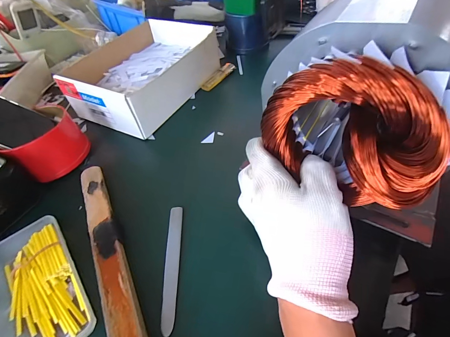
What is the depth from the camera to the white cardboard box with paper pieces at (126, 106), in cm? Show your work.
Edge pixels: (77, 114), (214, 29)
Actual size across the line of sight ≈ 29.7 cm
Size in the image = √((214 − 77)² + (114 − 29)²) = 161 px
Focal length ≈ 260 px
Depth = focal length × actual size / size in the image = 260 × 29.7 / 161 = 48.0 cm
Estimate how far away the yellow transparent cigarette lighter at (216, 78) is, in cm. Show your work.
Edge pixels: (202, 90), (233, 64)
Actual size across the line of sight ≈ 7.7 cm
Size in the image = √((233 − 202)² + (90 − 64)²) = 40 px
Depth = focal length × actual size / size in the image = 260 × 7.7 / 40 = 50.0 cm
